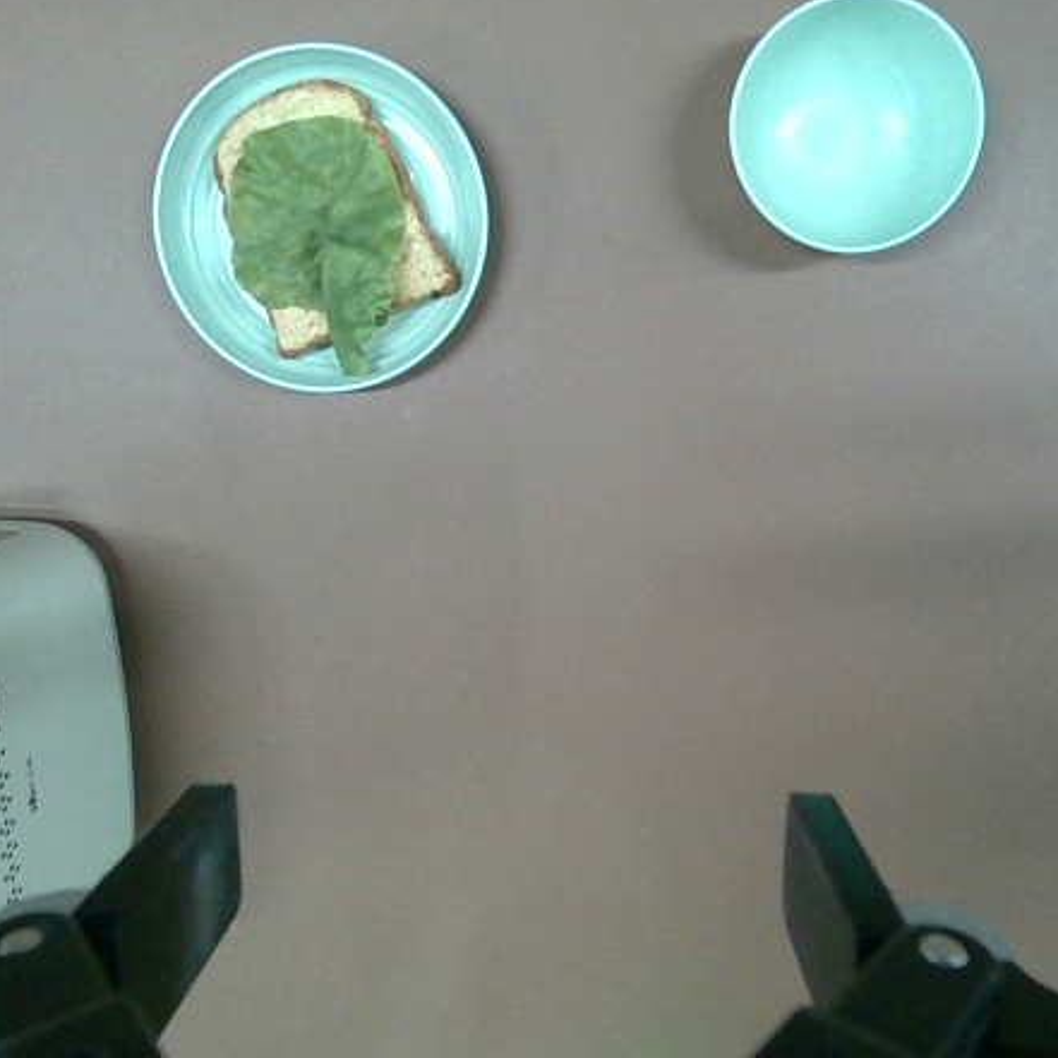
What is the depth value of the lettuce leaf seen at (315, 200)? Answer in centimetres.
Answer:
From where the picture was taken, the lettuce leaf seen at (315, 200) is about 53.2 cm away.
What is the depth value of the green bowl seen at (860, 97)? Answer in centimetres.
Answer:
From where the picture was taken, the green bowl seen at (860, 97) is about 52.9 cm away.
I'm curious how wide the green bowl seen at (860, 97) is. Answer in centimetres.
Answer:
In reality, the green bowl seen at (860, 97) is 13.5 cm wide.
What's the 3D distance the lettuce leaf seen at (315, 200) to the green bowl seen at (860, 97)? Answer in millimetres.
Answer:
The 3D distance between the lettuce leaf seen at (315, 200) and the green bowl seen at (860, 97) comes to 317 mm.
